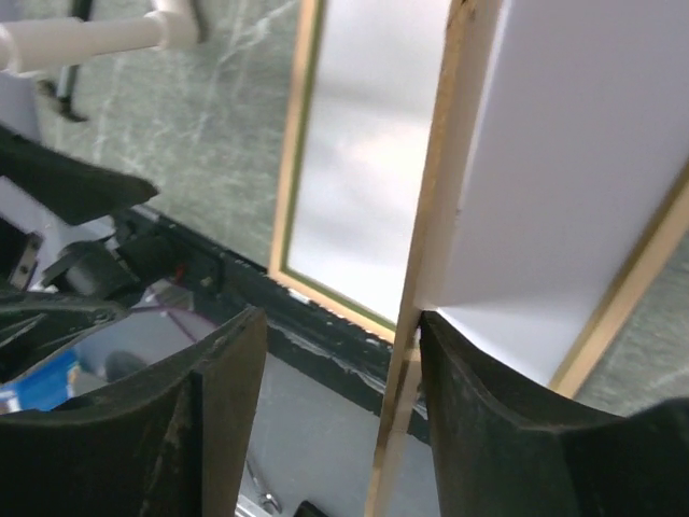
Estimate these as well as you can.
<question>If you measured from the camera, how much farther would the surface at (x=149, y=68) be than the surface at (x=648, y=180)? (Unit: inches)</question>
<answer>approximately 8.1 inches</answer>
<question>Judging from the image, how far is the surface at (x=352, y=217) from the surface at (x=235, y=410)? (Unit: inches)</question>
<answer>approximately 14.8 inches</answer>
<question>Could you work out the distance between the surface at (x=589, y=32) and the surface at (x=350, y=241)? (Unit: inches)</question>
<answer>approximately 10.9 inches</answer>
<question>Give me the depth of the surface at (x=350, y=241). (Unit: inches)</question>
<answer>approximately 19.2 inches</answer>
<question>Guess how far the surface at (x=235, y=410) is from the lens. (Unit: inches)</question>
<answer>approximately 4.2 inches</answer>
